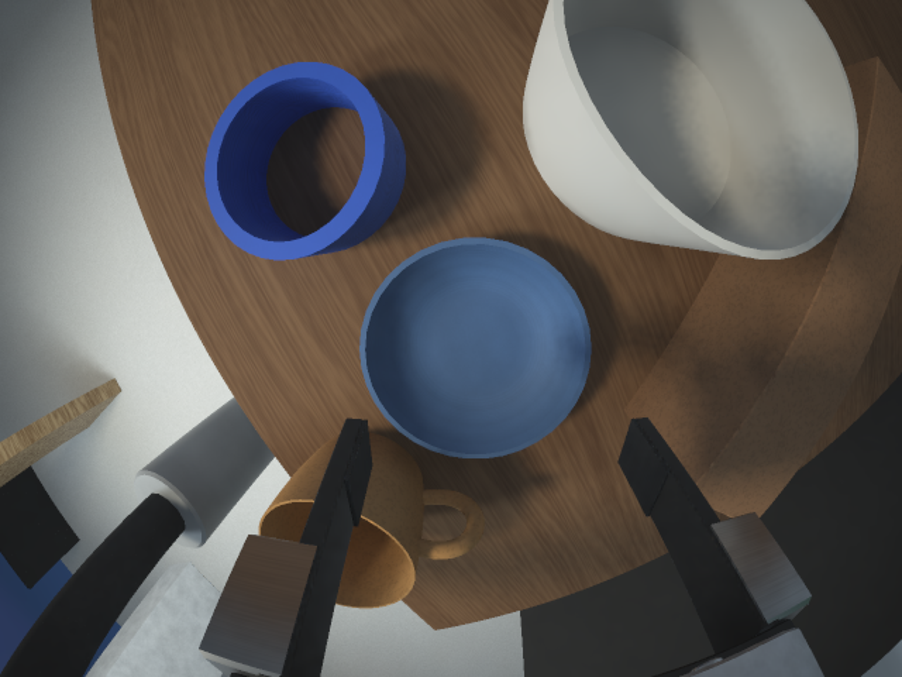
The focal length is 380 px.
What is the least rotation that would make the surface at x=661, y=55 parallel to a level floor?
0°
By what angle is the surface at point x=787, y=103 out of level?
89°
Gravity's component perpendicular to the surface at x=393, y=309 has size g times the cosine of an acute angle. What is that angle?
47°
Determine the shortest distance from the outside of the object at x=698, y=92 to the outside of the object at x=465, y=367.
30 mm
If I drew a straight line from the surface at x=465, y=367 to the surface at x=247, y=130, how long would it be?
173 mm
